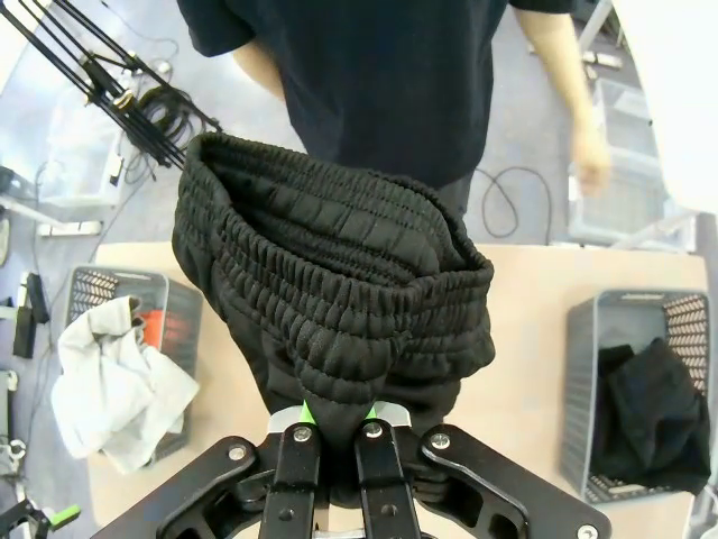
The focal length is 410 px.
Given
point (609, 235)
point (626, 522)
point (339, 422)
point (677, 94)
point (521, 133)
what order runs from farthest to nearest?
point (521, 133) > point (609, 235) > point (677, 94) > point (626, 522) > point (339, 422)

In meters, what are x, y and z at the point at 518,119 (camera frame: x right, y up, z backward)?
(0.688, 0.683, -1.575)

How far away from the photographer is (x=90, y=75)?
98.5cm

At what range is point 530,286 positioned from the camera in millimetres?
609

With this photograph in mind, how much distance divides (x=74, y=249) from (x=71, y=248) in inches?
1.22

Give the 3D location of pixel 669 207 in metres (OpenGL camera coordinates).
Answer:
(1.334, 0.307, -1.378)

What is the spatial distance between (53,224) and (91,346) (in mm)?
1622

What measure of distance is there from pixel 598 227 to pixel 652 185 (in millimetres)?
385

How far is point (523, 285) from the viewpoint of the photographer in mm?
611

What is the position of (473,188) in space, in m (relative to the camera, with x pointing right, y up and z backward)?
(0.456, 0.358, -1.548)

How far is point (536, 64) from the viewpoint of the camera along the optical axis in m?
1.614

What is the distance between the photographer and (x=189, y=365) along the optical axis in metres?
0.628

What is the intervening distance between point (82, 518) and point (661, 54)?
2872 millimetres

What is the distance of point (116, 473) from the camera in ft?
2.097

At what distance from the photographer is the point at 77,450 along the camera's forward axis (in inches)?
17.92

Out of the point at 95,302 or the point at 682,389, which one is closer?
the point at 682,389

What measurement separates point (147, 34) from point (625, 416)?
2.765m

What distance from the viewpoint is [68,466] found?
1546mm

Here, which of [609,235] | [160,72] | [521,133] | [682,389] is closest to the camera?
[682,389]

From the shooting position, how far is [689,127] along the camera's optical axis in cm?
60.5

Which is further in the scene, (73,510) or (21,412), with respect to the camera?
(21,412)

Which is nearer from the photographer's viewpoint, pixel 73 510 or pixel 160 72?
pixel 73 510

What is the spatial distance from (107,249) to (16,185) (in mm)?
2142
